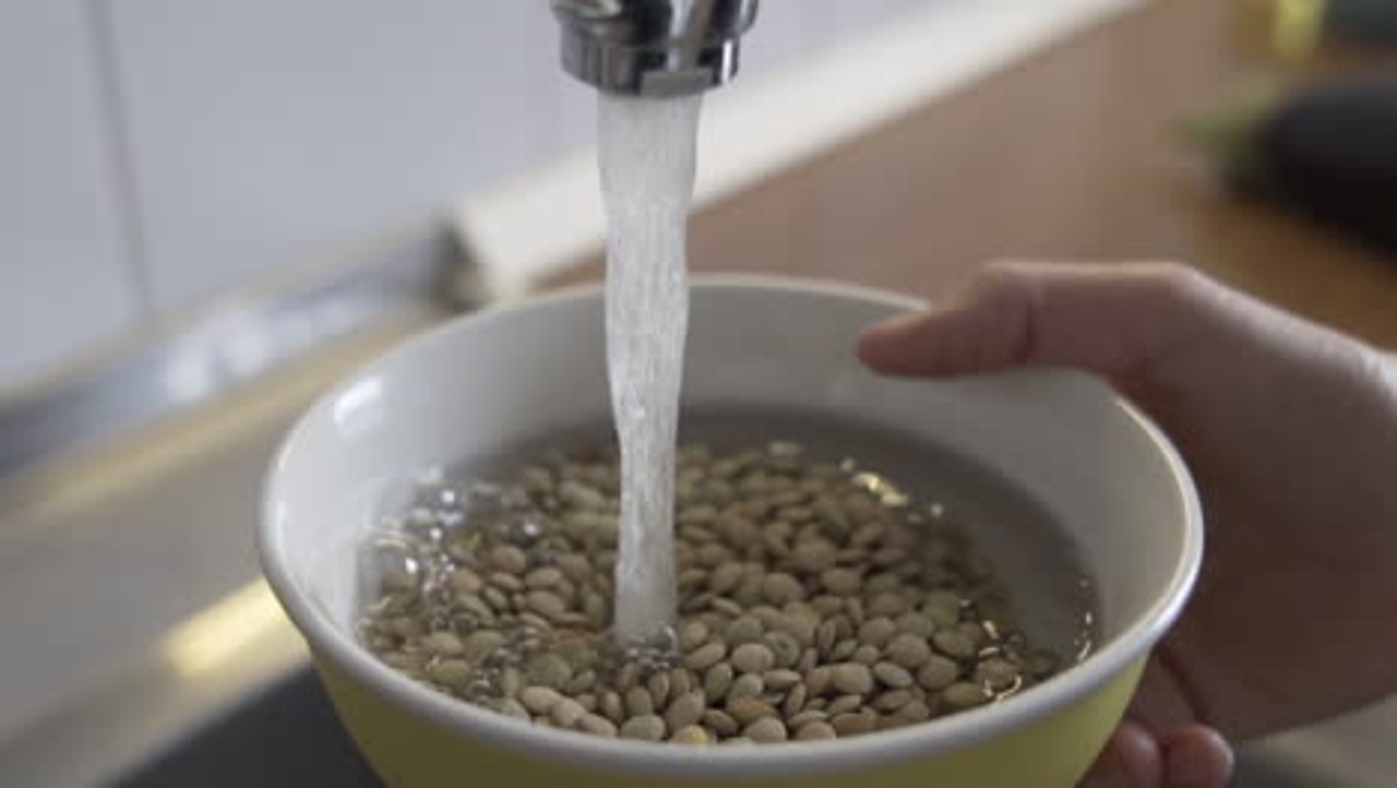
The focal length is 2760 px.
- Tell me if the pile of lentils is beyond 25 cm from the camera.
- yes
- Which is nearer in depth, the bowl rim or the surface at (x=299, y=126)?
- the bowl rim
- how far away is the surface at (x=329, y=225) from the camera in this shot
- 66.0 cm
